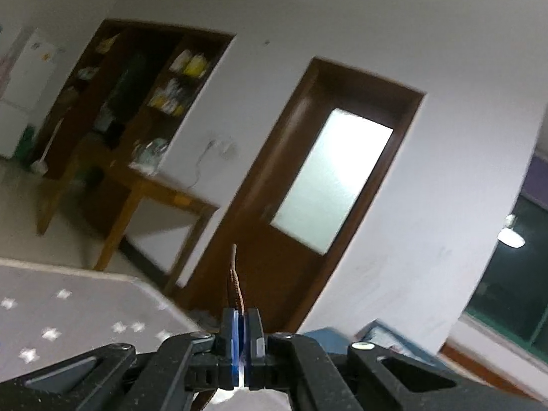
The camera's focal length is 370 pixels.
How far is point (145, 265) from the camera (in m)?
2.829
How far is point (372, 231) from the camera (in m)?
2.062
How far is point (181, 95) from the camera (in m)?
3.256
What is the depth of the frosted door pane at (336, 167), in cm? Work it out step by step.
Physical size ~ 99.4 cm
Edges: (297, 240), (364, 118)
Size in the image = sqrt((364 - 297)**2 + (240 - 118)**2) = 139 px
Distance from the camera = focal length * physical size / size in the image = 370 * 99.4 / 139 = 264.6 cm
